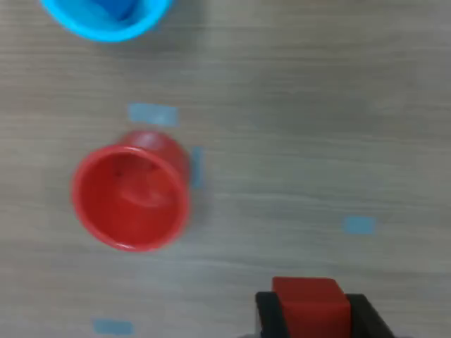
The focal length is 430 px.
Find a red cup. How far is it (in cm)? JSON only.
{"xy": [130, 186], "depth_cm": 42.0}
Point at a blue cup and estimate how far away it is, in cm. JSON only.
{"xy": [82, 17], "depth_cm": 31.9}
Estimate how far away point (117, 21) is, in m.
0.342
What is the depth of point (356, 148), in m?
0.394
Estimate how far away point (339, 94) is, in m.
0.376
